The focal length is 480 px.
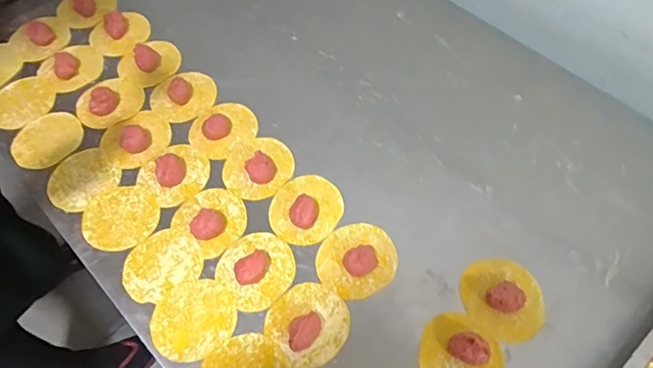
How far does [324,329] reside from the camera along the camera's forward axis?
481mm

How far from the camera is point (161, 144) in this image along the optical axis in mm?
604

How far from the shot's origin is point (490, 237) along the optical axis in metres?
0.53

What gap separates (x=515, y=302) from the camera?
0.47 metres

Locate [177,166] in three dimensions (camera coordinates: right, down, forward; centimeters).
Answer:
(-18.0, -2.1, 57.7)

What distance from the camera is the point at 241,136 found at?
0.61 metres

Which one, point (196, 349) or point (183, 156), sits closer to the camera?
point (196, 349)

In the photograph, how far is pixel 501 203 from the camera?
55.8 cm

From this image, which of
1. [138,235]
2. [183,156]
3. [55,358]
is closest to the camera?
[138,235]

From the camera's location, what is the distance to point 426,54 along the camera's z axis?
66.7 centimetres

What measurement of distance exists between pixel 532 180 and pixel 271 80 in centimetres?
36.4

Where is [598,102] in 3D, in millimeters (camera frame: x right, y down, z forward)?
(355, -106, 623)

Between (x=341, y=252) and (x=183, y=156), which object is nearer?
(x=341, y=252)

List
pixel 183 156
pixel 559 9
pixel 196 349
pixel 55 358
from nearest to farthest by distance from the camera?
pixel 196 349, pixel 183 156, pixel 559 9, pixel 55 358

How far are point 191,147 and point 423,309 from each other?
0.34 m

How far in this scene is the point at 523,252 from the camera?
1.712 feet

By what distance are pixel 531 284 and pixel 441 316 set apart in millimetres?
104

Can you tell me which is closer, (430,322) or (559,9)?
(430,322)

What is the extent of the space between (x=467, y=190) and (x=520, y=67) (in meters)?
0.20

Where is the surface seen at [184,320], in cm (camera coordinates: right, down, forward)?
(-14.7, 14.2, 49.5)

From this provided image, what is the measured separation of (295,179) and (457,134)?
0.22 meters

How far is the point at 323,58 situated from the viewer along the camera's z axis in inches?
26.64

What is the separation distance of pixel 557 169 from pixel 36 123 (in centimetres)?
66.0
